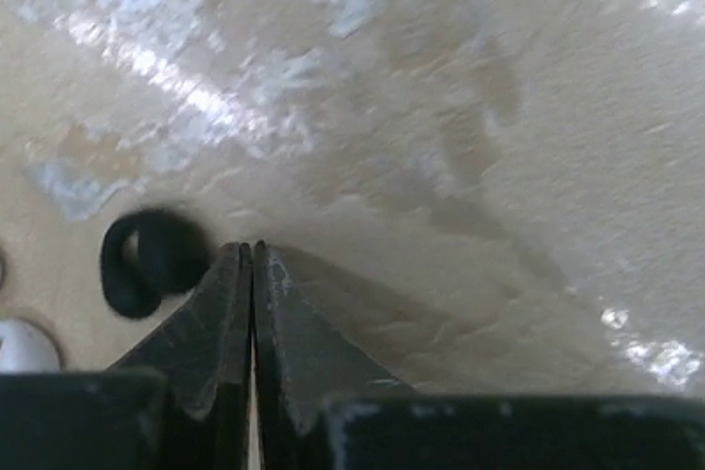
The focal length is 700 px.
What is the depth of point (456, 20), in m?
0.129
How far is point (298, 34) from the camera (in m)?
0.139
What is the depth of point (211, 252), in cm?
15.6
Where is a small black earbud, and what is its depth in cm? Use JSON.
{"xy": [144, 261], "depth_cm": 15.4}
